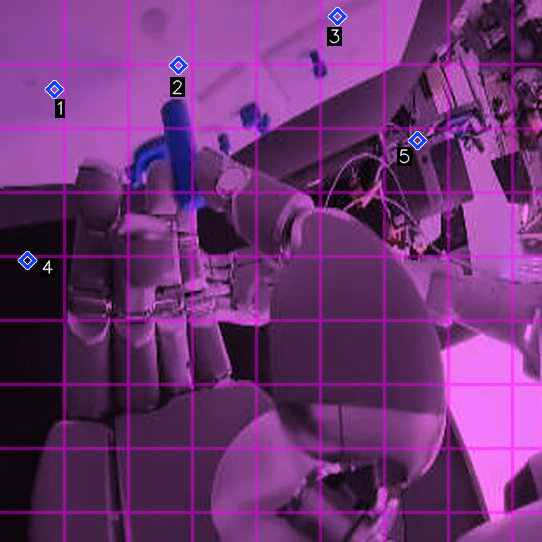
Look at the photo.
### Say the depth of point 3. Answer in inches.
about 5.6 inches

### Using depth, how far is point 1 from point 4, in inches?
about 9.8 inches

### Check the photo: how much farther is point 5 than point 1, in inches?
about 40.4 inches

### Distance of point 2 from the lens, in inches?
about 5.4 inches

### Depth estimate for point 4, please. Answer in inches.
about 8.2 inches

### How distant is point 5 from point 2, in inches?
about 55.3 inches

